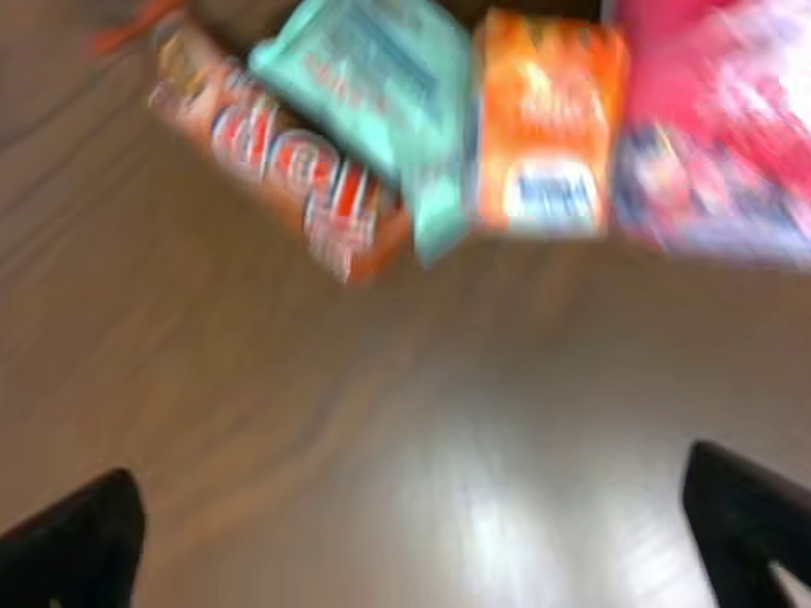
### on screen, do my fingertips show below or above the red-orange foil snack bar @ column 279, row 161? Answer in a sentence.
The fingertips appear below the red-orange foil snack bar @ column 279, row 161 in the picture.

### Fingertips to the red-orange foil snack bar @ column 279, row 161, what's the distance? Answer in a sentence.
The straight-line distance between the gripper tips and the red-orange foil snack bar @ column 279, row 161 is 20 centimetres.

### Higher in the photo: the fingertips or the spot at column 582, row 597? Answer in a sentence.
The fingertips are higher in the photo.

